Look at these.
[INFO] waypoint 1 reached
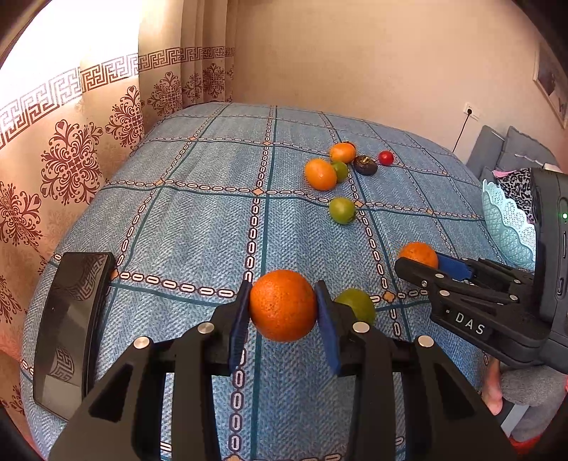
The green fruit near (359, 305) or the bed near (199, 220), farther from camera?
the bed
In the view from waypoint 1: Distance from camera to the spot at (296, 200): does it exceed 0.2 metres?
yes
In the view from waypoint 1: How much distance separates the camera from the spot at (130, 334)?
about 0.123 metres
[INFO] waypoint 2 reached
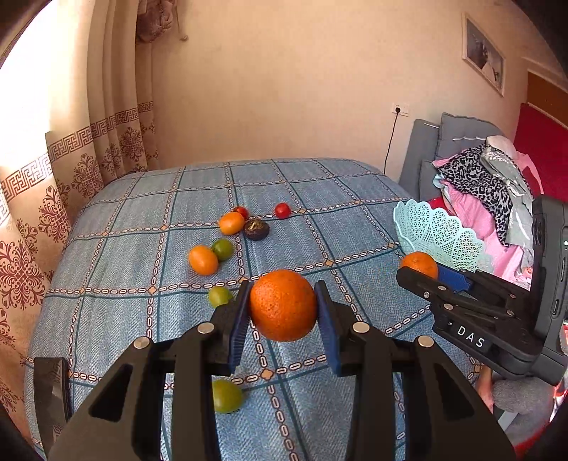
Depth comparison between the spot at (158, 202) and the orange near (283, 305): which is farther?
the spot at (158, 202)
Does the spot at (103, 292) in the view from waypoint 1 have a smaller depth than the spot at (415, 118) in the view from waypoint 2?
yes
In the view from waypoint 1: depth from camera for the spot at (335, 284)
about 0.185 metres
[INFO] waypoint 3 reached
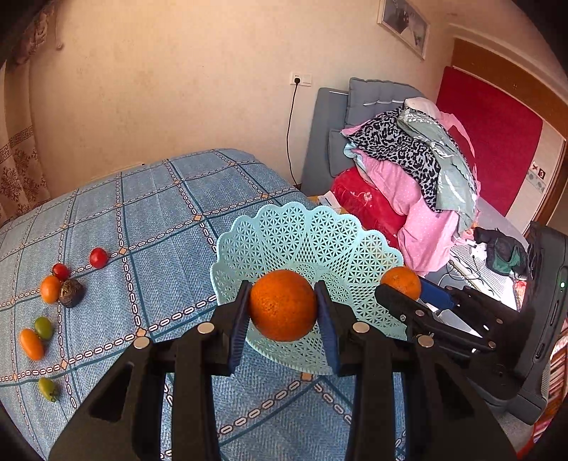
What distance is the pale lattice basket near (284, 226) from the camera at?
about 0.286 metres
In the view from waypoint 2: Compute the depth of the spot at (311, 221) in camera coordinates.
about 0.391 metres
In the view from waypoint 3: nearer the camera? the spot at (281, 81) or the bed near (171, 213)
the bed near (171, 213)
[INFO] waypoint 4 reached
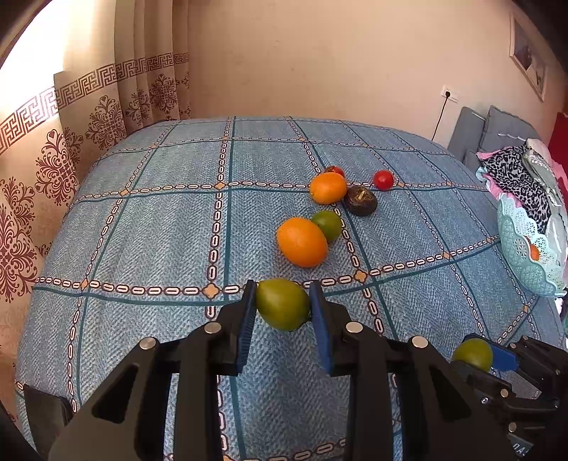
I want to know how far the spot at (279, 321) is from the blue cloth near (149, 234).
about 0.154 metres
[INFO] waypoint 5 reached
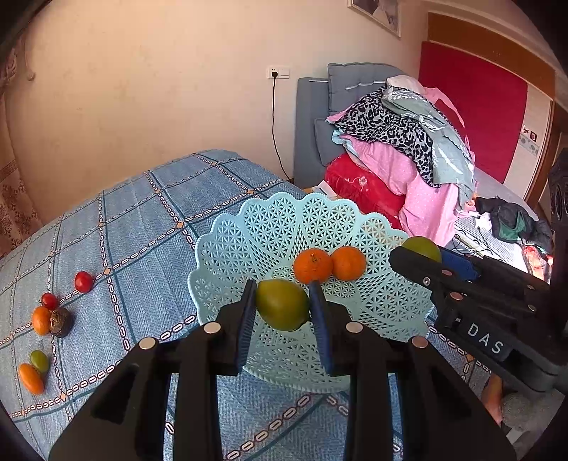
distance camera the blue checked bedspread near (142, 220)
about 0.295 metres
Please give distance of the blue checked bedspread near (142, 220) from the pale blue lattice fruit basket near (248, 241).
about 0.197 metres
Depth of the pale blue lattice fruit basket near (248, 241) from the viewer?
about 0.234 metres
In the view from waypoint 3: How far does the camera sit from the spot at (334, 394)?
about 0.162 metres
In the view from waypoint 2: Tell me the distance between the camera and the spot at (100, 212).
about 0.351 metres
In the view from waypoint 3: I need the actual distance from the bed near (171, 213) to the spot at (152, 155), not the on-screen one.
about 0.891 metres
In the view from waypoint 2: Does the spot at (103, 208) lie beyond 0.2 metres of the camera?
yes
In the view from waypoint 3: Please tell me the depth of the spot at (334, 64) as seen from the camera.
about 1.163 metres
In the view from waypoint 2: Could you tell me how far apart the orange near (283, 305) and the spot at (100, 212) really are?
about 0.473 metres
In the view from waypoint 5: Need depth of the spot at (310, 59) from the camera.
about 1.153 metres
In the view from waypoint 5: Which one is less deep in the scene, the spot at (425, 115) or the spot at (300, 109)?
the spot at (425, 115)
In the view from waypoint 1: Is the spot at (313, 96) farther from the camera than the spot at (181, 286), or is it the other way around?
the spot at (313, 96)
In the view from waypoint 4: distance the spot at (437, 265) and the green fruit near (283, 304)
about 0.189 metres
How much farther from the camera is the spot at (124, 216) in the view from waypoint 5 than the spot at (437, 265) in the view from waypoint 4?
0.112 metres
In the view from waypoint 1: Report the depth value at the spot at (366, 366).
about 0.055 metres
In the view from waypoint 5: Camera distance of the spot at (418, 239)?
about 0.138 metres
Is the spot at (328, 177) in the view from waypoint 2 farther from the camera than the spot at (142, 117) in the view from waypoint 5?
no
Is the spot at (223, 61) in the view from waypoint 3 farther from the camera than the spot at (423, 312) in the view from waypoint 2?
yes
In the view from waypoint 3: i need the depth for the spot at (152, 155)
about 0.951 metres
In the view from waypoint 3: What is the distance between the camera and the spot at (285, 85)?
about 1.126 metres
